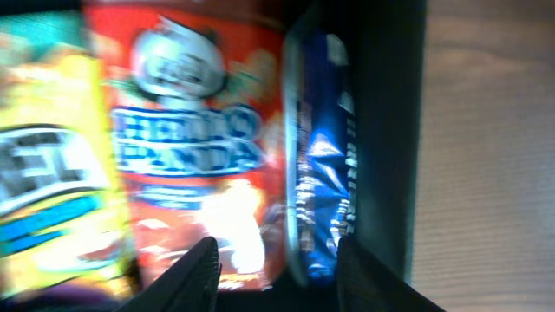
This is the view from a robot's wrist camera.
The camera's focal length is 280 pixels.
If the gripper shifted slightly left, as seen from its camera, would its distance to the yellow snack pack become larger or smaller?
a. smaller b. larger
a
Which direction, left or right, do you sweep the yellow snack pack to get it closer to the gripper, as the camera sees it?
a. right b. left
a
